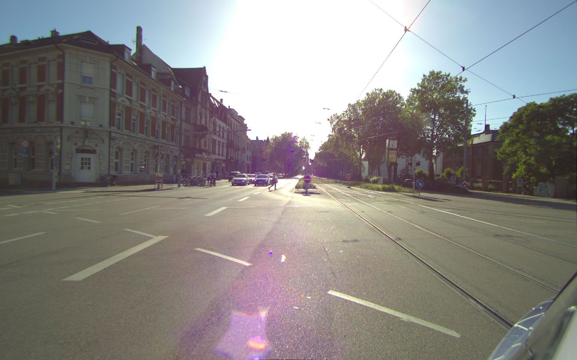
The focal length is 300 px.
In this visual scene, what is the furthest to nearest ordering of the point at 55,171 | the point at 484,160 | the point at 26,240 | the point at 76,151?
the point at 484,160, the point at 76,151, the point at 55,171, the point at 26,240

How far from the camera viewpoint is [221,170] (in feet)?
207

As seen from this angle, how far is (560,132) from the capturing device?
1375 inches

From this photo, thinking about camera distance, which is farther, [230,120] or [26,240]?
[230,120]

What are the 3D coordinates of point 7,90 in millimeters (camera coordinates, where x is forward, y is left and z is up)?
(26701, 24802, 7394)

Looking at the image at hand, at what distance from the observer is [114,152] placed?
2718 centimetres

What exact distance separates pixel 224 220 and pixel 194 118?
132 ft

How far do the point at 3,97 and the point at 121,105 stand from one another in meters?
10.6

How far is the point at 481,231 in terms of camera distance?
327 inches

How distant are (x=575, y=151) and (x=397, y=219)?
42410 millimetres

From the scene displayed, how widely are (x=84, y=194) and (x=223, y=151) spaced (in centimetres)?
4717

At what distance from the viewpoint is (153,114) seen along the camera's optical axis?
111 feet

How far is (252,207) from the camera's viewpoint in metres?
12.2

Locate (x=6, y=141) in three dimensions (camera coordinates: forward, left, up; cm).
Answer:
(2712, 2529, 307)

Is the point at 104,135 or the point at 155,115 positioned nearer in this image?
the point at 104,135

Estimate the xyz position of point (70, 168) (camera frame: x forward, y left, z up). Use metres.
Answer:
(24.77, 17.78, 0.64)

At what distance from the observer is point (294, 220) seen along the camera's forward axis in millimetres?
9108

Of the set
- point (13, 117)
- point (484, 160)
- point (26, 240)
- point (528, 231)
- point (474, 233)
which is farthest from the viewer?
point (484, 160)

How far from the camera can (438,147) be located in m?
45.3

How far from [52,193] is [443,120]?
44495 mm

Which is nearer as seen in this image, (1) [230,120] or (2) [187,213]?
(2) [187,213]

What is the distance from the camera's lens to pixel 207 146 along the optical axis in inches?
2033

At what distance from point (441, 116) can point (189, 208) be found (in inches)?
1701
